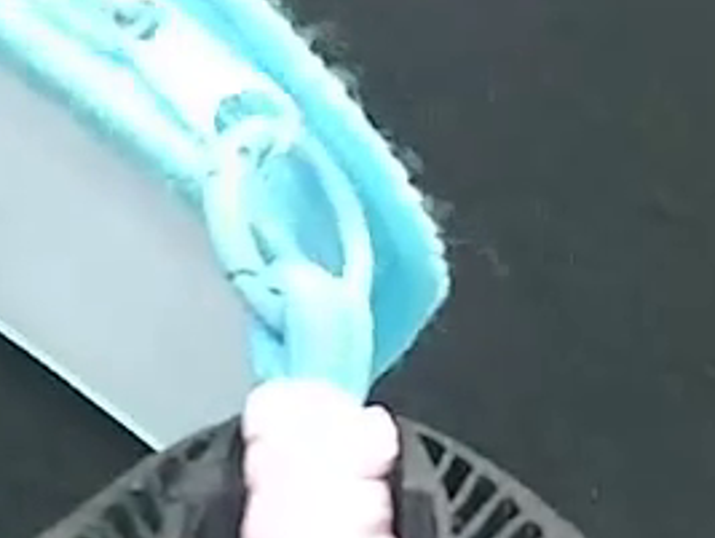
Of the two, the spot at (285, 175) and the spot at (520, 306), the farther is the spot at (520, 306).
Comparing the spot at (124, 86) with the spot at (392, 394), the nearer to the camera is the spot at (124, 86).
The z-distance from the camera to the spot at (531, 103) is 15.7 inches.
The z-distance from the camera to the spot at (231, 175) is 5.6 inches.
